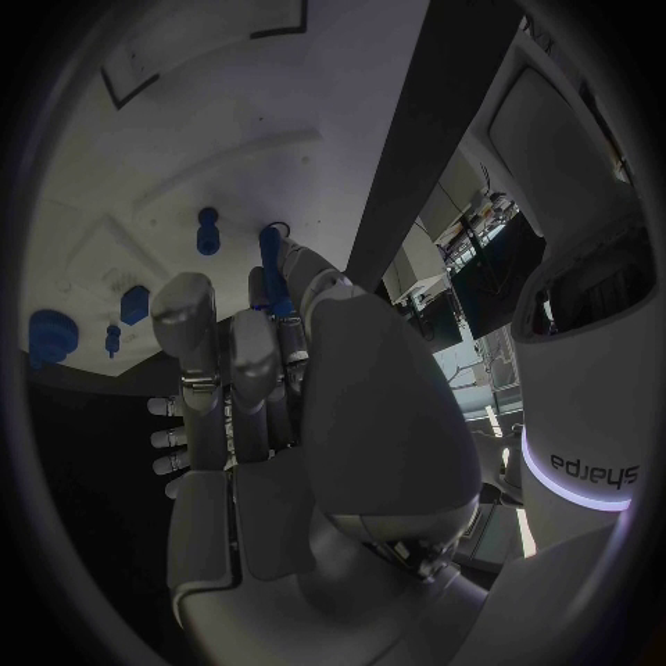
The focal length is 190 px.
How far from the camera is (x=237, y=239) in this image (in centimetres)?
11.5

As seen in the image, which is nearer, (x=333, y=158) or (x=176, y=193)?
(x=176, y=193)

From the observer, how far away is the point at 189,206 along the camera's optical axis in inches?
2.99

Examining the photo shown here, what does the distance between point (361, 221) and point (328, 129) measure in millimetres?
93

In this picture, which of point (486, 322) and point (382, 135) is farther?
point (486, 322)

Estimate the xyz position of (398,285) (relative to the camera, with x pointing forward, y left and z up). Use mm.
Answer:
(1400, -554, 299)

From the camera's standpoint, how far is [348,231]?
0.171 metres

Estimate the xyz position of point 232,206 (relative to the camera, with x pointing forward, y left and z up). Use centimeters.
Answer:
(9.2, 5.7, 5.9)

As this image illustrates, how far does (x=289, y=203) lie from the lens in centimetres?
11.2

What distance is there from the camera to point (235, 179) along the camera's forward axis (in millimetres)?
80

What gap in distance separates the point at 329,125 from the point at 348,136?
0.015 metres

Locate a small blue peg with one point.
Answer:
(271, 268)

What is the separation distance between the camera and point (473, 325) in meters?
0.897

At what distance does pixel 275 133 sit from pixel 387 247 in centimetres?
20.0

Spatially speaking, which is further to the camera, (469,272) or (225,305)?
(469,272)

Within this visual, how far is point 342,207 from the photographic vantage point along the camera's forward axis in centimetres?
14.0

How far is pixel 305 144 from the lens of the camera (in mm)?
82

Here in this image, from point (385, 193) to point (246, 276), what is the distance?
0.450ft
